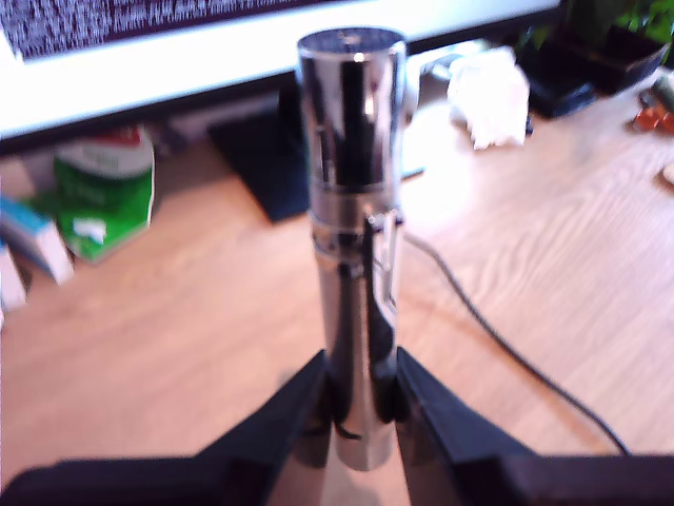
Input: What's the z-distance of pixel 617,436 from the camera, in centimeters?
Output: Looks like 31.2 cm.
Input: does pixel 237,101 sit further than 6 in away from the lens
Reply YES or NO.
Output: YES.
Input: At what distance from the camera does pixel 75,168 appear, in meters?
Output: The camera is 0.454 m from pixel 75,168.
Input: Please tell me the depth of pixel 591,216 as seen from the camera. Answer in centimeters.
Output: I'd estimate 46.7 cm.
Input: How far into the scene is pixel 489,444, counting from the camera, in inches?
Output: Looks like 3.2 in.
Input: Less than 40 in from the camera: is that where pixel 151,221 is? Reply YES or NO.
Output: YES.
